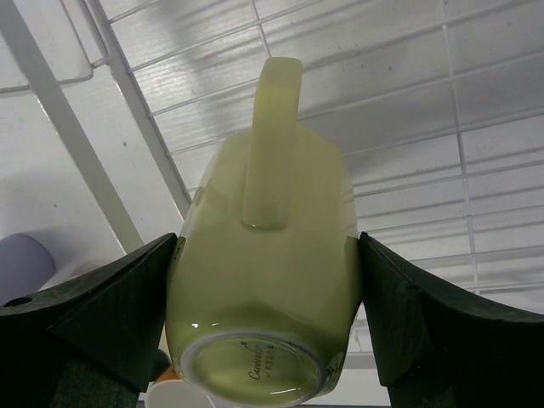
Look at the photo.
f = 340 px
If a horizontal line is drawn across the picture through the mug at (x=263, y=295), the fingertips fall above it.
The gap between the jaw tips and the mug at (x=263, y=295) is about 5 cm.
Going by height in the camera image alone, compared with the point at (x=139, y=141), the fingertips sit lower.
